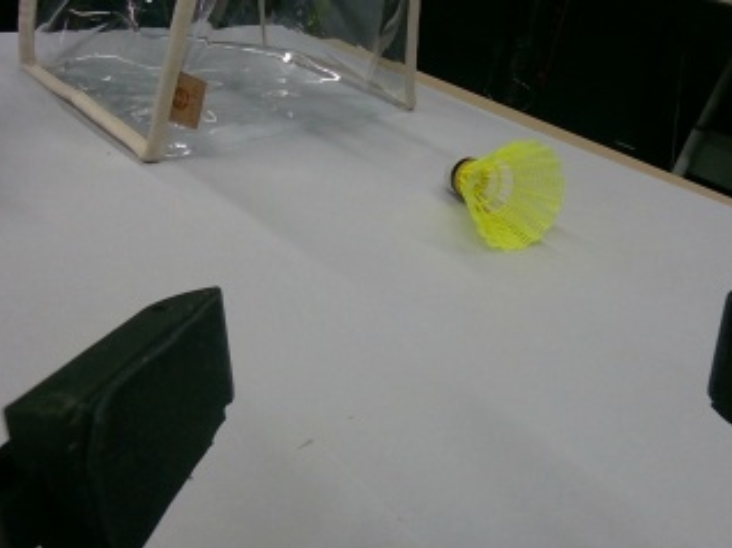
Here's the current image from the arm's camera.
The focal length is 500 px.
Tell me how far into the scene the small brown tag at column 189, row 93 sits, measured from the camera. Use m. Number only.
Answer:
0.312
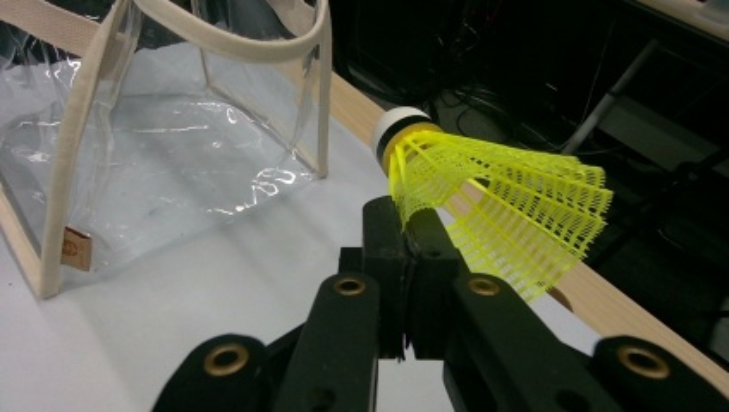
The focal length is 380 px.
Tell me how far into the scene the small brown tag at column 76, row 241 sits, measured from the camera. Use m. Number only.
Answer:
0.241
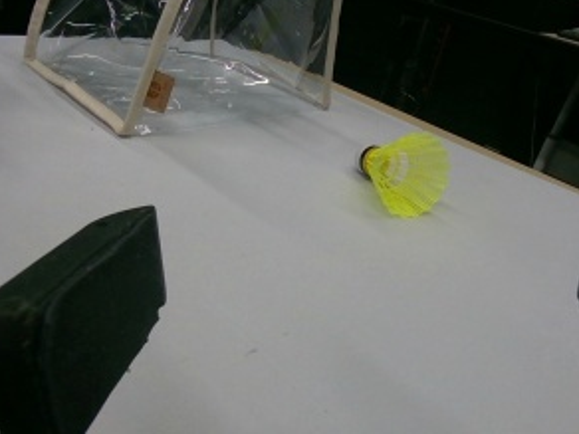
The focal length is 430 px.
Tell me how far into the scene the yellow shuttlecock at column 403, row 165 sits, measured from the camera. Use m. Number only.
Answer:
0.344
